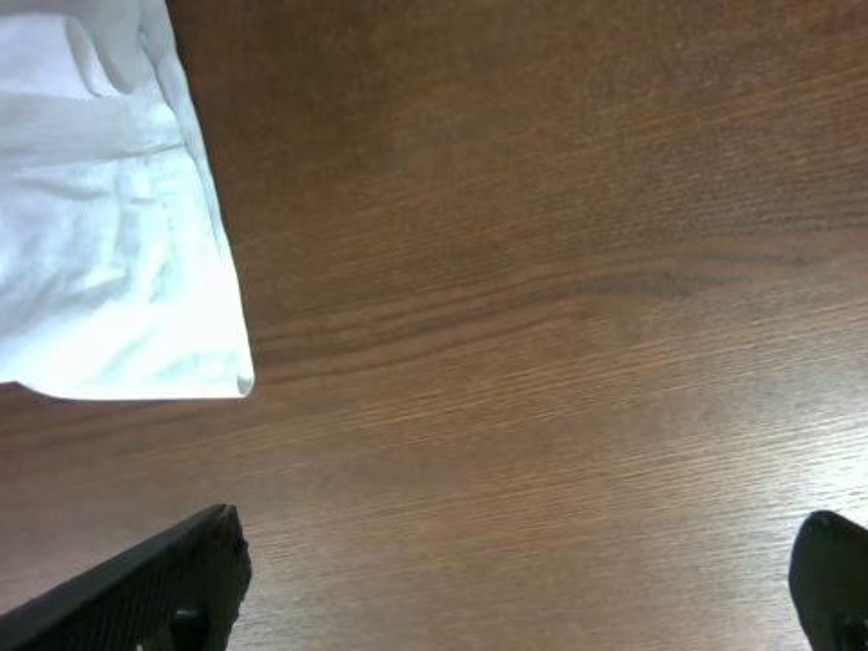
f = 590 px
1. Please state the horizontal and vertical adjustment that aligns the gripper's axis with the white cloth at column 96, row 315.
Left by 20.5 centimeters, down by 4.2 centimeters
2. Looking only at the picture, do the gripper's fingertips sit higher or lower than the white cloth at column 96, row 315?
Lower
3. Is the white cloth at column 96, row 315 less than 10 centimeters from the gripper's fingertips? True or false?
False
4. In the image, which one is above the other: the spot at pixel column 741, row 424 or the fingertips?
The spot at pixel column 741, row 424
